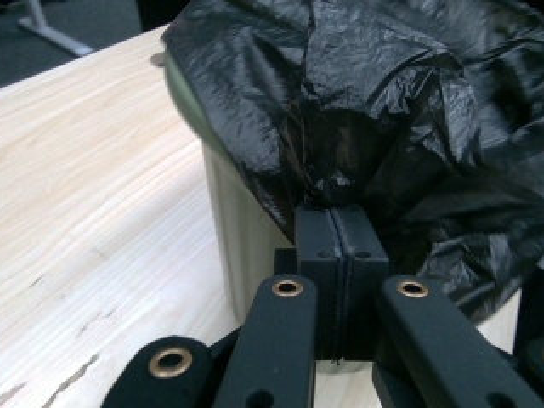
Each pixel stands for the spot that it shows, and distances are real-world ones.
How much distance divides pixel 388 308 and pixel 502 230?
0.189 feet

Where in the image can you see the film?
(408,109)

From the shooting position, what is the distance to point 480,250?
101 millimetres

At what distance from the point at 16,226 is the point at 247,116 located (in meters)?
0.298

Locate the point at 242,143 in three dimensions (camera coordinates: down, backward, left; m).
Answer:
(-0.020, -0.121, 0.010)

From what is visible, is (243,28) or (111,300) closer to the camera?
(243,28)

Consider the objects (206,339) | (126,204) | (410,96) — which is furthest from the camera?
(126,204)

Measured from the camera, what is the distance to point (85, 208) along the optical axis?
34.7 cm

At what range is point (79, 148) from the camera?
401 millimetres

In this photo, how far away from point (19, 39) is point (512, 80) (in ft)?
7.664

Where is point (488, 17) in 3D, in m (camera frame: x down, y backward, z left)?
(-0.082, -0.155, -0.095)

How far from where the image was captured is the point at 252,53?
12.8 centimetres

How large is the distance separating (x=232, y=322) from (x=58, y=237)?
16.8 centimetres

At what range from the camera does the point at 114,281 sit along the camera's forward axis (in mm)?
300

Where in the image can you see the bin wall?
[226, 230]

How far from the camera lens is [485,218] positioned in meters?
0.104

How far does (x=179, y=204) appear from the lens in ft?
1.179

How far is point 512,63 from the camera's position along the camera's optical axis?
0.411 feet

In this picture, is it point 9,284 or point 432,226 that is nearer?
point 432,226
